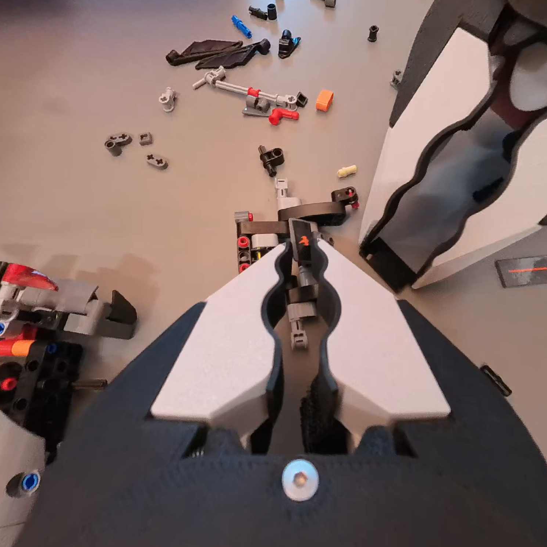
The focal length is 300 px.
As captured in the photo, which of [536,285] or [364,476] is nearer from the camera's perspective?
[364,476]

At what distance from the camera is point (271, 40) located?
0.788 feet

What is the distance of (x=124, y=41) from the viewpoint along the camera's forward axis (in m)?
0.254

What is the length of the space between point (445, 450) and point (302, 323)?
11.2cm

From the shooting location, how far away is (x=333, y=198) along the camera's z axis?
0.173 meters

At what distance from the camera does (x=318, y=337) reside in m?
0.161

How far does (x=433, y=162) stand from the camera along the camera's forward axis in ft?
0.618

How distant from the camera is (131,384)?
0.073 m

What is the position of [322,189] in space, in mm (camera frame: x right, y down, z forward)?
(33, -55, 191)

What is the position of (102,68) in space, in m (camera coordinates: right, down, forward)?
(-0.130, -0.160, 0.246)

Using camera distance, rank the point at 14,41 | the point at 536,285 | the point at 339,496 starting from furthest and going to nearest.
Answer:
the point at 14,41 → the point at 536,285 → the point at 339,496

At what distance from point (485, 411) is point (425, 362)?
0.016m

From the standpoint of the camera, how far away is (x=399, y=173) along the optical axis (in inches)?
5.33

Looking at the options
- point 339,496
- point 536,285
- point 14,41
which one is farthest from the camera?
point 14,41

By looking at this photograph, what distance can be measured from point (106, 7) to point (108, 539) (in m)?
0.367

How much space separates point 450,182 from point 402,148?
3.00 inches

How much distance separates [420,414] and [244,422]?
0.039 metres

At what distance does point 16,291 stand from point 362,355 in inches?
5.57

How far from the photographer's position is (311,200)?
0.189 metres

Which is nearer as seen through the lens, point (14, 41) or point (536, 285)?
point (536, 285)

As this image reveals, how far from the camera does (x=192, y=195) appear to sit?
200 mm

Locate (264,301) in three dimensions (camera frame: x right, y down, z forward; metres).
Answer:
(-0.002, 0.009, 0.095)
